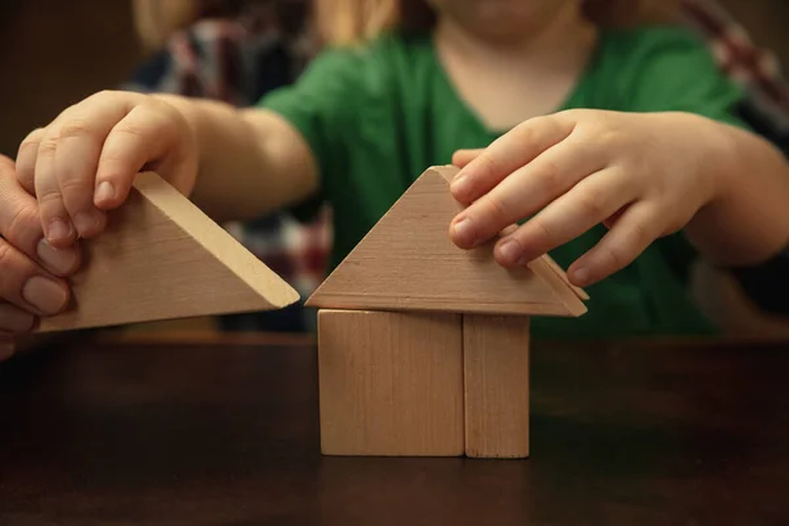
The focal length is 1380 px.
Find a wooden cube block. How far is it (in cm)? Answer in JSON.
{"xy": [391, 383], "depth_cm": 56.1}
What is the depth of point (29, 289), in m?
0.57
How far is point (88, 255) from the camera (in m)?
0.56
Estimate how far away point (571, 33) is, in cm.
79.2
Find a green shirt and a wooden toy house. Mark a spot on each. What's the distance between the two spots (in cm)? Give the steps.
Green shirt: pixel (430, 122), depth: about 83.3 cm
Wooden toy house: pixel (430, 338), depth: about 55.6 cm
Difference across the image: about 11.5 cm
Depth difference = 83.3 - 55.6 = 27.7 cm
Straight-line distance = sqrt(difference across the image^2 + depth difference^2) = sqrt(11.5^2 + 27.7^2) = 30.0 cm
